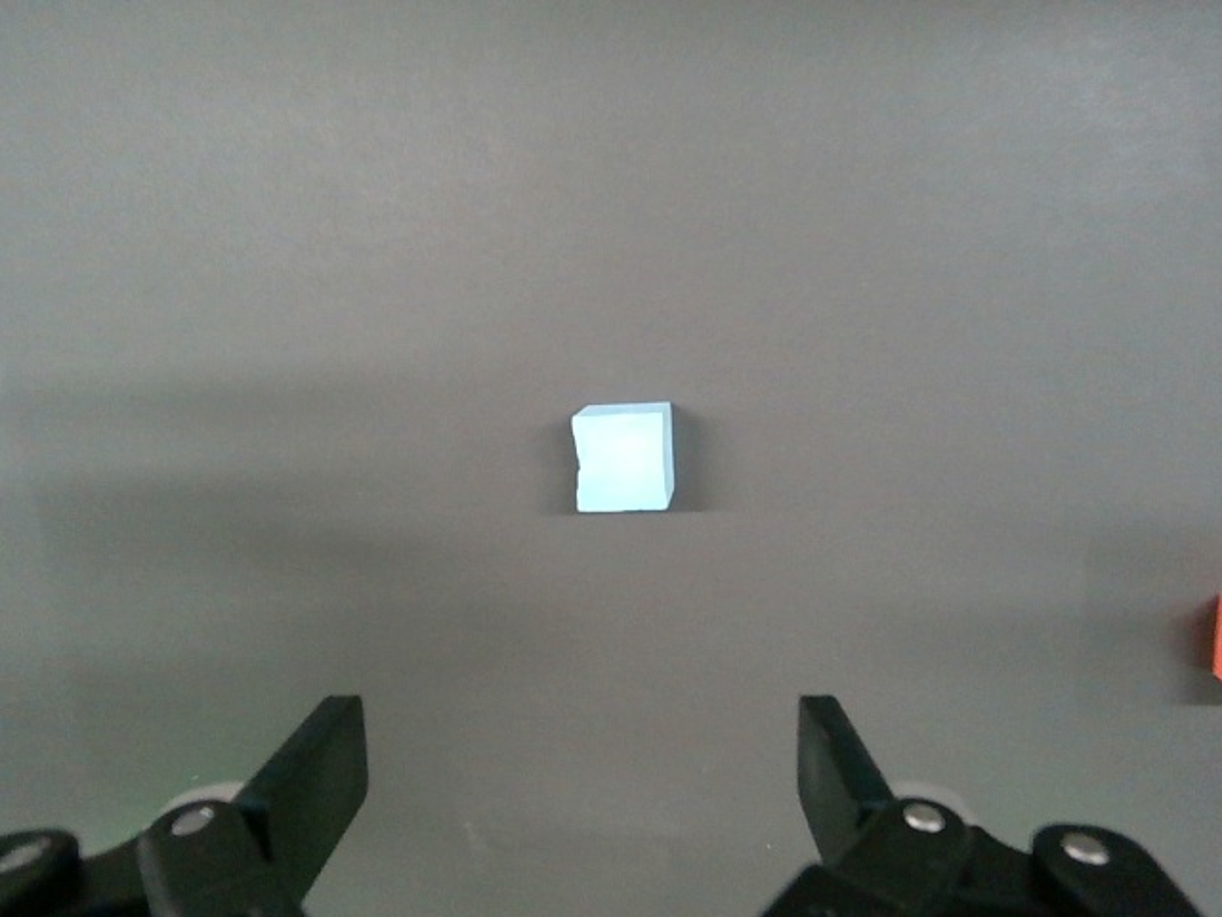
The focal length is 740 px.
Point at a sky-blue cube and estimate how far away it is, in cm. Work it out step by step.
Pixel: (625, 457)
Edges: (578, 459), (672, 456)
Apparent span = sqrt((672 - 578)**2 + (459 - 456)**2) = 94 px
Actual span ~ 5.9 cm
Depth = focal length * actual span / apparent span = 740 * 5.9 / 94 = 46.4 cm
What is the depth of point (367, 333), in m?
0.532
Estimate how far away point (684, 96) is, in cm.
47.4
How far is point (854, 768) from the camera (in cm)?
12.0
